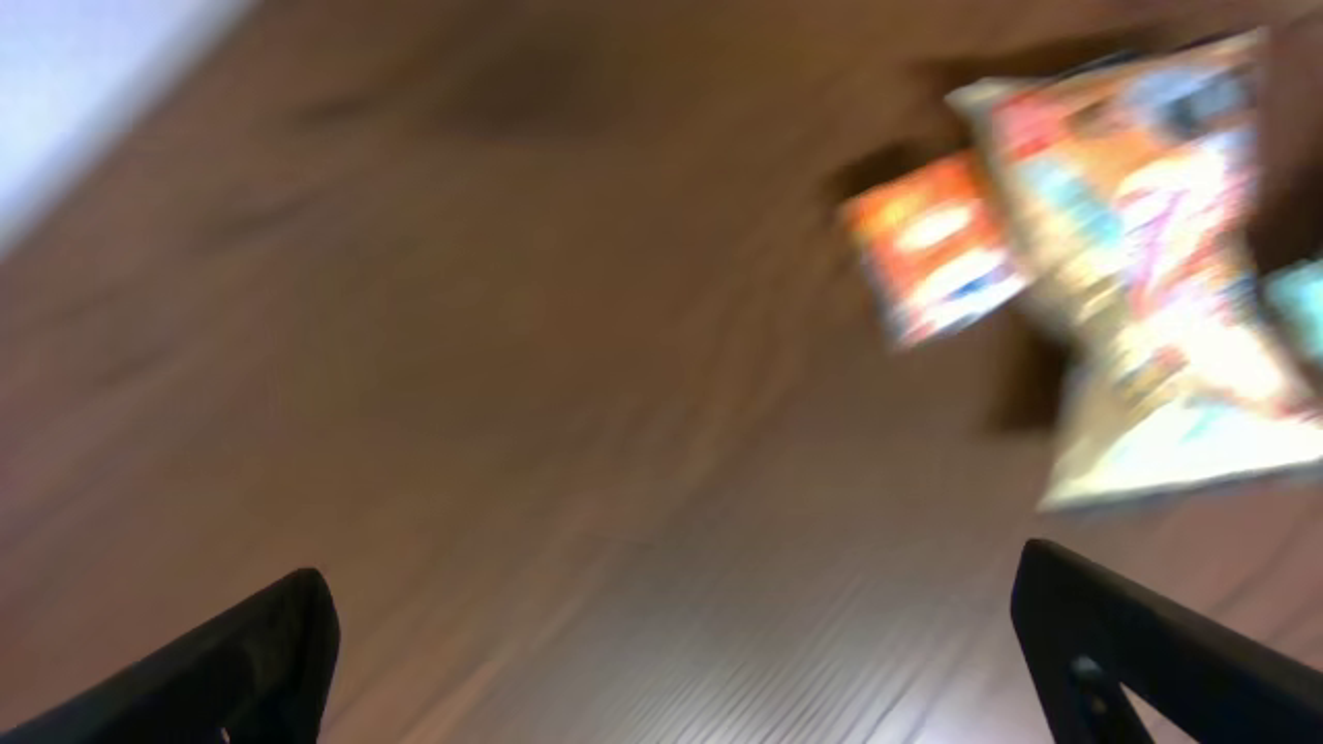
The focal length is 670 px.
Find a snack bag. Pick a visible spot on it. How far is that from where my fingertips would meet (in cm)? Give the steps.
Where the fingertips would meet: at (653, 615), depth ≈ 9.5 cm
Snack bag: at (925, 228), depth ≈ 33.2 cm
Forward = object depth - fingertip depth = 33.2 - 9.5 = 23.7 cm
Right of the fingertips ≈ 13.4 cm
Down from the fingertips ≈ -10.5 cm
Straight-line distance = √(forward² + right² + down²) = √(23.7² + 13.4² + (-10.5)²) = 29.2 cm
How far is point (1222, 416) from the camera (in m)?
0.296
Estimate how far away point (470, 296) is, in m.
0.347
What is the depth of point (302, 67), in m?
0.355
